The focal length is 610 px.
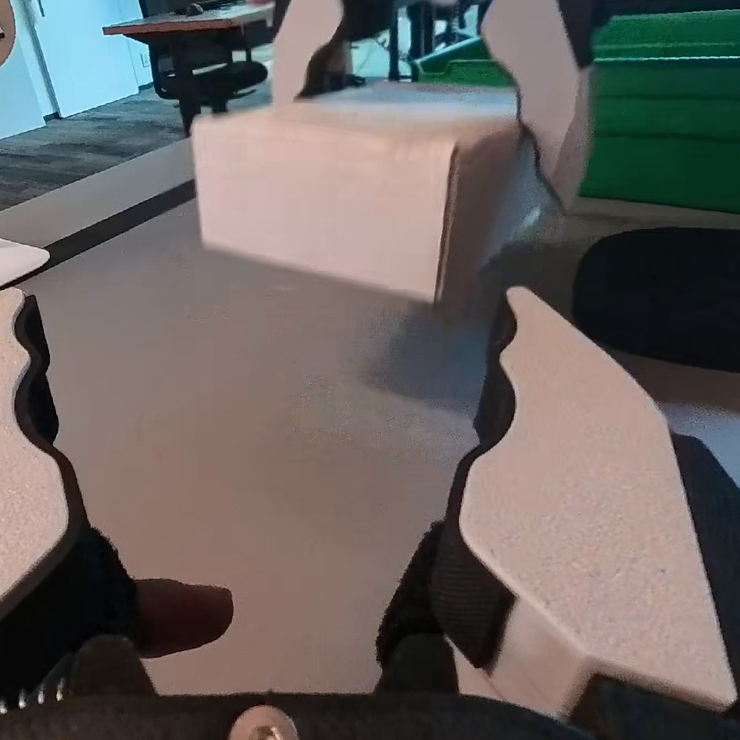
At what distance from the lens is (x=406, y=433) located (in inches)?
11.09

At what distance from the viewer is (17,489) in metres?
0.07

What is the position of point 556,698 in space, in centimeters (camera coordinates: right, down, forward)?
(1.8, 3.3, 6.9)

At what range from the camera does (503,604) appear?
71mm

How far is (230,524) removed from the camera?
0.785 ft

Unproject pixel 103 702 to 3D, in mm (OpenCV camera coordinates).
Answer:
(-23, 29, 51)

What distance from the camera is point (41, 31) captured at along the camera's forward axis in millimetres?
4244

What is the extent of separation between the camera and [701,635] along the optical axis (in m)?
0.07

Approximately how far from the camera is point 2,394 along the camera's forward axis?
8.4cm

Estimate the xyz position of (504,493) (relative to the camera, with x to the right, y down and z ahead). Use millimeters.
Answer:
(16, 15, 81)

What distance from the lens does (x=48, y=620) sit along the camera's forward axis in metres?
0.07

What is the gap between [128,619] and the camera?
204mm
